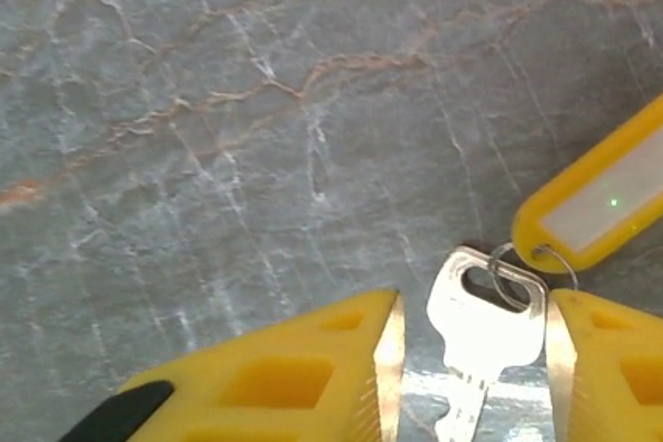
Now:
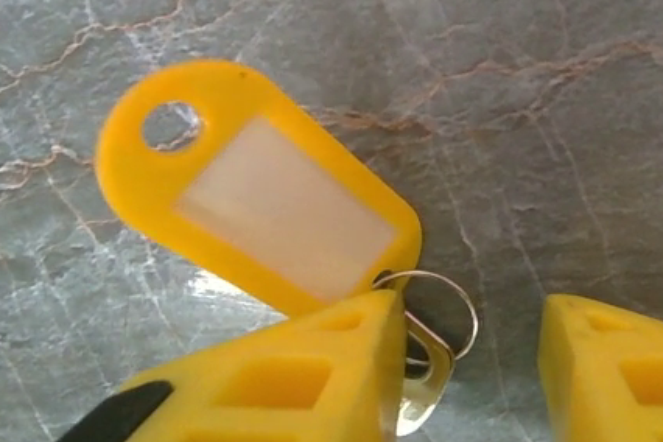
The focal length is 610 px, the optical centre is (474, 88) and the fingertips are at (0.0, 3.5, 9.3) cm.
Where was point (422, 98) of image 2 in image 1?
[421, 41]
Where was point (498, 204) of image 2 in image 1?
[477, 114]
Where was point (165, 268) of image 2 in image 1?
[246, 184]
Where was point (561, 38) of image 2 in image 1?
out of view
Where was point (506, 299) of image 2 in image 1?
[486, 189]
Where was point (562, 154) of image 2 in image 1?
[519, 73]
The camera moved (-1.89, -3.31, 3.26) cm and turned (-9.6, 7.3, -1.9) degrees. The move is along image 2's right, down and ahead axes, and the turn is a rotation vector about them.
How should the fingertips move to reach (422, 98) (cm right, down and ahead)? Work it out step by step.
In image 1: (421, 41)
Lens distortion: small
Without the rotation = (421, 41) rotated by (9.6, -7.3, 1.9) degrees = (342, -69)
Parallax in y = -69 - 98 = -167 px
Pixels from centre = -69 - 88 = -157 px
Depth = (focal length · move down - pixels from centre · move ahead) / parallax = (610 · (-3.31) - (-157) · 3.26) / (-167) = (-2019.1 - (-511.82)) / (-167) = -1507.28 / (-167) = 9.0 cm
Right of the camera = (x - centre x) · depth / focal length = (422 - 474) · 9.0 / 610 = -0.8 cm
Down from the camera = (y - centre y) · depth / focal length = (98 - 88) · 9.0 / 610 = 0.1 cm
Offset = (right, down, depth) - fingertips = (-0.8, 0.1, 9.0) - (0.0, 3.5, 9.3) = (-0.8, -3.4, -0.3) cm
Between the fingers? no
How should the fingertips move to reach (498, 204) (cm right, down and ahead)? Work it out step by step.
In image 1: (477, 114)
Lens distortion: small
Without the rotation = (477, 114) rotated by (9.6, -7.3, 1.9) degrees = (399, 10)
Parallax in y = 10 - 204 = -194 px
Pixels from centre = 10 - 88 = -78 px
Depth = (focal length · move down - pixels from centre · move ahead) / parallax = (610 · (-3.31) - (-78) · 3.26) / (-194) = (-2019.1 - (-254.28)) / (-194) = -1764.82 / (-194) = 9.1 cm
Right of the camera = (x - centre x) · depth / focal length = (498 - 474) · 9.1 / 610 = 0.4 cm
Down from the camera = (y - centre y) · depth / focal length = (204 - 88) · 9.1 / 610 = 1.7 cm
Offset = (right, down, depth) - fingertips = (0.4, 1.7, 9.1) - (0.0, 3.5, 9.3) = (0.4, -1.8, -0.2) cm
Between the fingers? maybe
